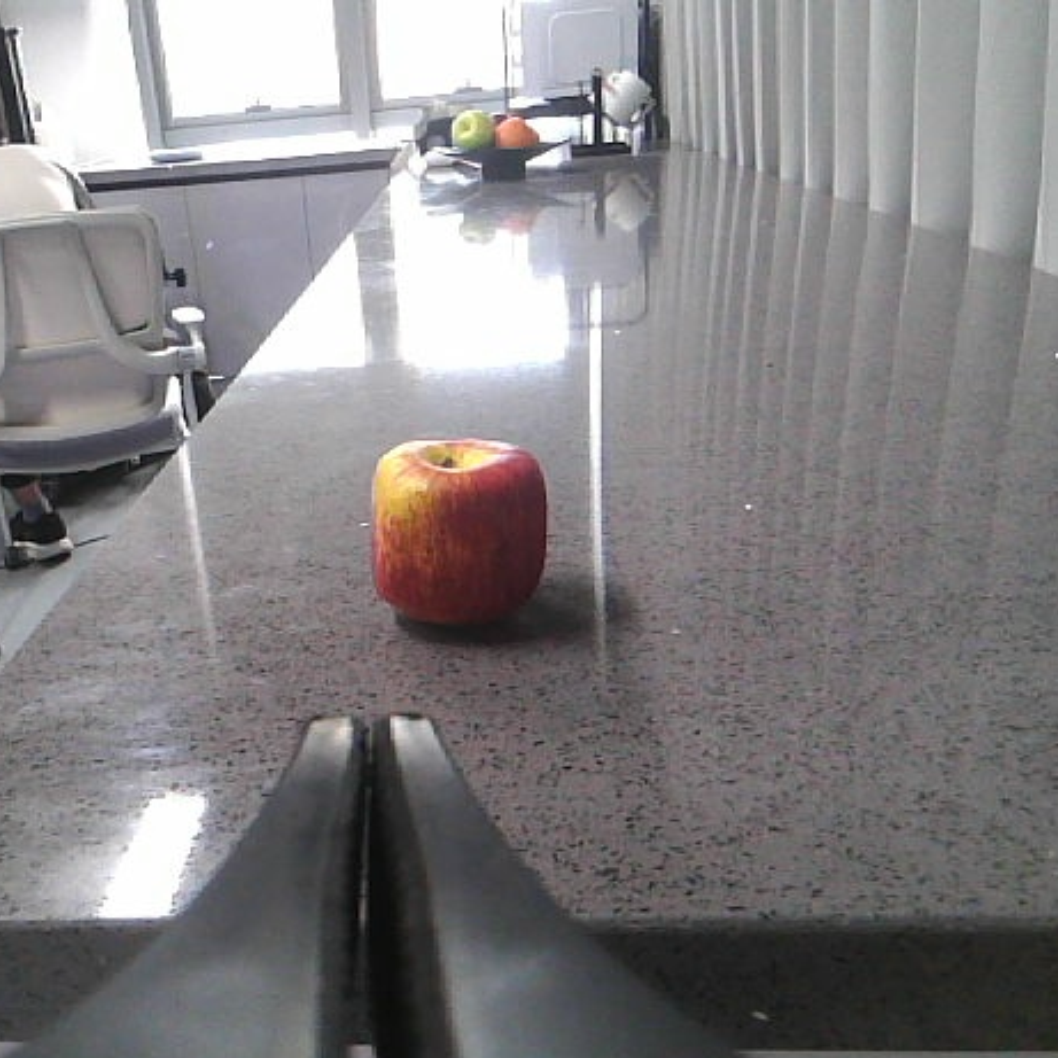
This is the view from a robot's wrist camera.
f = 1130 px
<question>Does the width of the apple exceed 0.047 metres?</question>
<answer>yes</answer>
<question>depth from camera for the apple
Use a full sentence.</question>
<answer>The distance between the lens and the apple is 0.40 metres.</answer>
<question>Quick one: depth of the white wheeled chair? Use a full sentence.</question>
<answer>The depth of the white wheeled chair is 2.12 metres.</answer>
